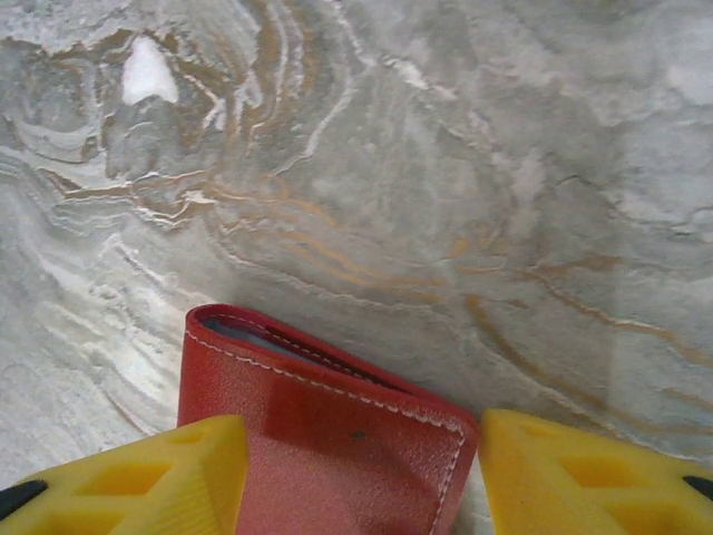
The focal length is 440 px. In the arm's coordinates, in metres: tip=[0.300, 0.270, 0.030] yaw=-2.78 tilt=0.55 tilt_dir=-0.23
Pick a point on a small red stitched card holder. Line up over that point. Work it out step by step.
Small red stitched card holder: at (360, 451)
Spot straight below the gripper: (362, 432)
Error right in the image ≈ 0.000 m
Error up in the image ≈ -0.004 m
Image right, in the arm's axes = (cos(yaw), sin(yaw)) = (cos(-2.78), sin(-2.78)) = (-0.935, -0.354)
Image up, in the arm's axes = (-sin(yaw), cos(yaw)) = (0.354, -0.935)
Move = error right × image right + error up × image up = 0.000 × (-0.935, -0.354) + (-0.004) × (0.354, -0.935) = (-0.001, 0.004) m
Goal = tip + move = (0.300, 0.270) + (-0.001, 0.004) = (0.299, 0.274) m
Length of the move = √((-0.001)² + 0.004²) = 0.004 m
Lined up before the move (within 0.02 m)? 0.004 < 0.02, so yes
